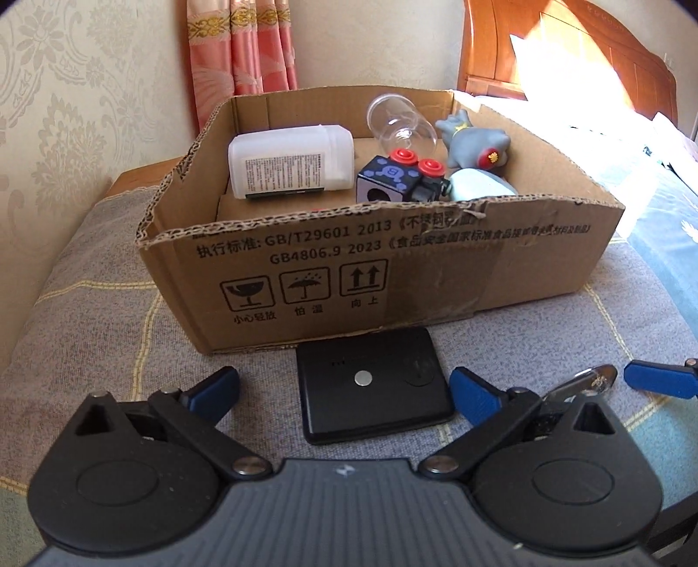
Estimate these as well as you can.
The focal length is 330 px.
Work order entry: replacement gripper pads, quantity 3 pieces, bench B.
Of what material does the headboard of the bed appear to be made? Polished wood
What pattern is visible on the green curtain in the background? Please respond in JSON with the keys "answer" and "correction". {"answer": "There is a yellow decorative band across the curtain.", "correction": "The curtain is pink, not green."}
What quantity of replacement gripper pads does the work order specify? 3 pieces
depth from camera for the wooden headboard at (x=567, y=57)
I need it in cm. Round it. 86 centimeters
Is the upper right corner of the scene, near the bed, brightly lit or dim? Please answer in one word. Bright
